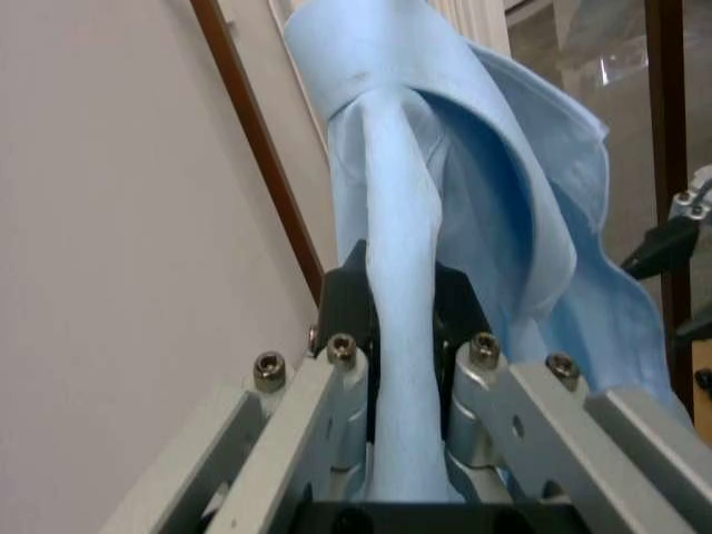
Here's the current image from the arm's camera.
how far away is the surface at 404,104 from the camera in this shot
Options: 13.3 cm | 8.4 cm
13.3 cm
What distance separates the surface at 421,223 from the camera?
Options: 6.7 cm | 20.2 cm | 35.2 cm | 11.6 cm
11.6 cm
How far back from the lens is the surface at 473,104?
Options: 6.8 cm | 13.8 cm | 27.8 cm | 56.1 cm
13.8 cm
Relative to the camera, is the surface at 361,42 nearer than the surface at 296,234?
Options: No | Yes
Yes
What is the depth value of the surface at 375,96?
Options: 7.0 cm | 13.5 cm
13.5 cm
